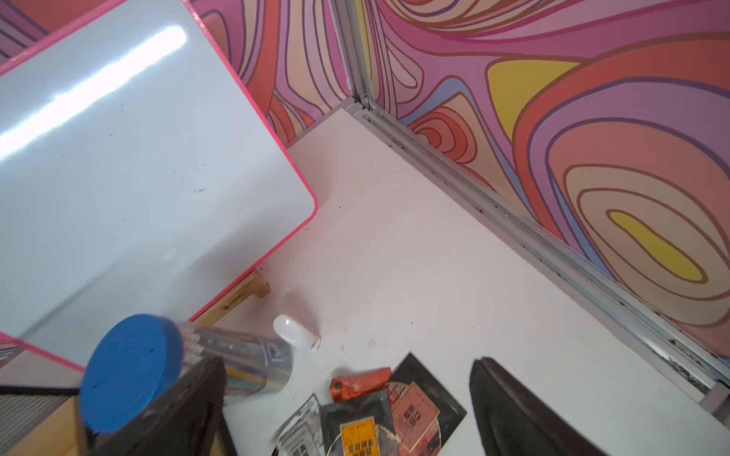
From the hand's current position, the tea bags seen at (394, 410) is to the right.
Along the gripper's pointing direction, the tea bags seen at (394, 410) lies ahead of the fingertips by 0.12m.
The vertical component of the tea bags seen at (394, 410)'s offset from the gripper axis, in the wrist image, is 0.22m down.
